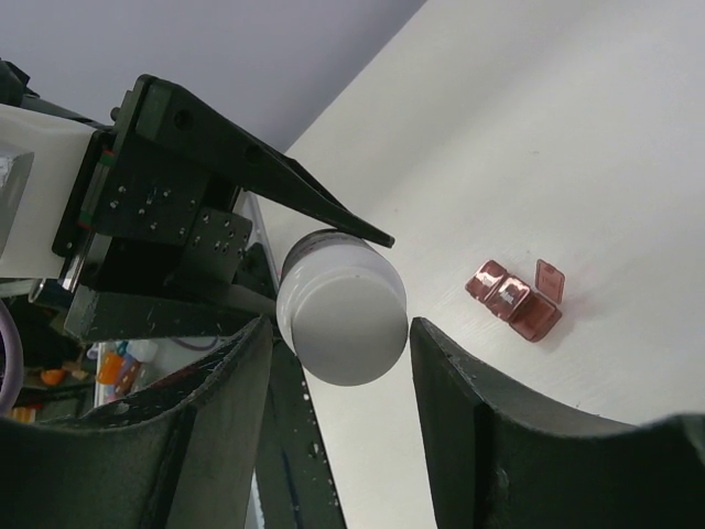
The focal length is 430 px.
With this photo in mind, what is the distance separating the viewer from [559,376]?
0.37 metres

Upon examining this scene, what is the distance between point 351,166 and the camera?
2.133 feet

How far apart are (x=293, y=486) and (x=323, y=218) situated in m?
0.43

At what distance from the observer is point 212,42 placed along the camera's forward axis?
68.5cm

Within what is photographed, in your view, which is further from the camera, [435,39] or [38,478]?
[435,39]

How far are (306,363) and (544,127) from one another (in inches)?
16.77

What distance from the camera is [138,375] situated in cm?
81.4

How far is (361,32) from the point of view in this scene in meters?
0.74

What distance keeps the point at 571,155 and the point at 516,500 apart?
0.44 metres

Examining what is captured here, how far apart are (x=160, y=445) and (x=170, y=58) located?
30.33 inches

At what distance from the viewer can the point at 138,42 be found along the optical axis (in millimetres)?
653

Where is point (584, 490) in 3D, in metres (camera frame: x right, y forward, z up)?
(0.025, 0.047, -0.024)

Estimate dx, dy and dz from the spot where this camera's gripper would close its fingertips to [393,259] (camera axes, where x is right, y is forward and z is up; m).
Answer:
(0.055, 0.385, 0.031)

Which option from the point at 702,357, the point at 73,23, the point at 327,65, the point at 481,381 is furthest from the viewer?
the point at 327,65

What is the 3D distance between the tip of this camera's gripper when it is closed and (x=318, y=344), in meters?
0.01

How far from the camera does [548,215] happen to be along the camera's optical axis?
1.391 feet

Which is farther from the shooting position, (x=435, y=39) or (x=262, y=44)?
(x=262, y=44)

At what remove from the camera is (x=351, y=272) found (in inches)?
5.53

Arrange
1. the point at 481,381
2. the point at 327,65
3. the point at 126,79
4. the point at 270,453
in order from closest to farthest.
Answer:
1. the point at 481,381
2. the point at 270,453
3. the point at 126,79
4. the point at 327,65

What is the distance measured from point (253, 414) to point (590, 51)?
0.52m

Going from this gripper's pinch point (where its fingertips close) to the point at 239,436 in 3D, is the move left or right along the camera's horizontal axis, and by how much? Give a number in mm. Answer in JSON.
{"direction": "left", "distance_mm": 22}

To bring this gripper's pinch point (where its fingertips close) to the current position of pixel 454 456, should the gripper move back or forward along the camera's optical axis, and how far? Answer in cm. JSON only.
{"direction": "back", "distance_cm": 6.2}

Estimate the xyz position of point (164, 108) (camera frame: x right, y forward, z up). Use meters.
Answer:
(-0.065, 0.149, 0.056)

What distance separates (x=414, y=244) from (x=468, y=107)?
187mm

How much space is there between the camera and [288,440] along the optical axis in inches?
21.47

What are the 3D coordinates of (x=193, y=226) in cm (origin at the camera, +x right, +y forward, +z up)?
(-7.5, 20.2, 2.0)

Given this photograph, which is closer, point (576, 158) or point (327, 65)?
point (576, 158)
